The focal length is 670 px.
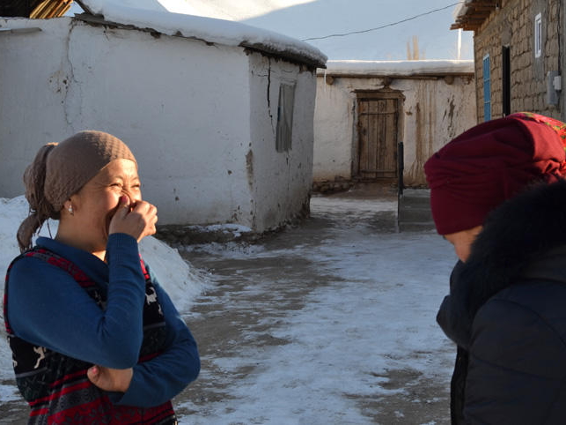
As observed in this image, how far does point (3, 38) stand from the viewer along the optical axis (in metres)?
8.29

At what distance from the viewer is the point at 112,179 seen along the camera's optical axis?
1.62 m

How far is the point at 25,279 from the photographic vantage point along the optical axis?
4.75 feet

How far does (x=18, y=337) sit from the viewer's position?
4.81ft

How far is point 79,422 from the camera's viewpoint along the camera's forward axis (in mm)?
1463

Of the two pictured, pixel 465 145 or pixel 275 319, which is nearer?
pixel 465 145

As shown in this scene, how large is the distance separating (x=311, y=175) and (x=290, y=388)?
8115 millimetres

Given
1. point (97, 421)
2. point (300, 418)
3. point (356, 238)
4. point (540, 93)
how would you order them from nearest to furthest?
point (97, 421), point (300, 418), point (540, 93), point (356, 238)

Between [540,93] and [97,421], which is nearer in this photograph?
[97,421]

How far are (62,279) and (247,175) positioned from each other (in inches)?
272

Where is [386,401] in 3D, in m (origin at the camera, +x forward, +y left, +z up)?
(3.48, -0.54, -0.98)

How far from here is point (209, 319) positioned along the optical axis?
520cm

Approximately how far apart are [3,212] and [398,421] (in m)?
4.15

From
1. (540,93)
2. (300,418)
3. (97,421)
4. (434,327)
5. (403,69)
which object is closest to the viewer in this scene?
(97,421)

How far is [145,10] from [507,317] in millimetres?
7618

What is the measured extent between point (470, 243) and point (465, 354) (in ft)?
1.11

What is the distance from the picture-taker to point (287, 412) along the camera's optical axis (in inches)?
132

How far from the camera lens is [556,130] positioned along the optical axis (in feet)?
4.43

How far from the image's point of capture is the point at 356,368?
399 centimetres

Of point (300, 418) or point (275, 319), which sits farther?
point (275, 319)

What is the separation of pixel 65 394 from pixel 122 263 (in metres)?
0.31

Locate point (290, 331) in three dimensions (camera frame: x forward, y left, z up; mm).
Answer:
(4778, -57, -848)

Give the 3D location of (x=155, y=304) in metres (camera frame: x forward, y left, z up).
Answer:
(1.66, 0.32, -0.23)
